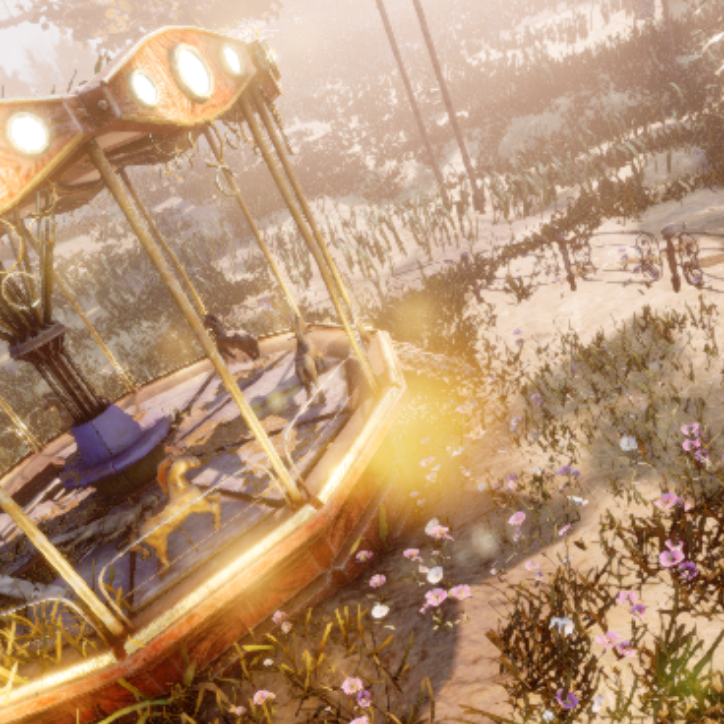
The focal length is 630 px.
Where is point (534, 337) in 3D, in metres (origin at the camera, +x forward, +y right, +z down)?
(10.55, 2.85, -0.34)

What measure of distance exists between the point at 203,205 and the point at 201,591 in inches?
1153

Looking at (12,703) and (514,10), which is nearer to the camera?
(12,703)

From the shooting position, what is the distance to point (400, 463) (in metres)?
7.83

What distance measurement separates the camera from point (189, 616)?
5024 millimetres

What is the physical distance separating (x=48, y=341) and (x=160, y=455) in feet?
6.43

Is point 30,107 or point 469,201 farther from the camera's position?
point 469,201

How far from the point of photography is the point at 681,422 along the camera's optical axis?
7059mm

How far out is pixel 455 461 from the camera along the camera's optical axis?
343 inches

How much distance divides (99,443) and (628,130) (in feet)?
62.3

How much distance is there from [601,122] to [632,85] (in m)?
1.77

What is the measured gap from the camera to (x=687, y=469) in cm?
627

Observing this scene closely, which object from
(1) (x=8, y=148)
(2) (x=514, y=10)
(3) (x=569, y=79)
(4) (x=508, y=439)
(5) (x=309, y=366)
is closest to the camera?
(1) (x=8, y=148)

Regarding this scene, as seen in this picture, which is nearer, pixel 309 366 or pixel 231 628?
pixel 231 628

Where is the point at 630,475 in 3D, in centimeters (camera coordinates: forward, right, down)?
(669, 292, 125)

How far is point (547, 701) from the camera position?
13.3 feet

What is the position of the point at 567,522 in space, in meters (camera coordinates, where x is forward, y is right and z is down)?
(6.40, 2.16, 1.70)

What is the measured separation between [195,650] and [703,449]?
5200mm

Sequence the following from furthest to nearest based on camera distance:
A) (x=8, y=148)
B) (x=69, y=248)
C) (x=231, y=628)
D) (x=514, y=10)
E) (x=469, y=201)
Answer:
(x=514, y=10) → (x=69, y=248) → (x=469, y=201) → (x=231, y=628) → (x=8, y=148)

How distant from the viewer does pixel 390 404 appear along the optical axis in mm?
6980

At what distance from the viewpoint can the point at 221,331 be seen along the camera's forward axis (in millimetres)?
10525

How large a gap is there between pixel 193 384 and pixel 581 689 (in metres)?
8.51

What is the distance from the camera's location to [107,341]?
65.1ft
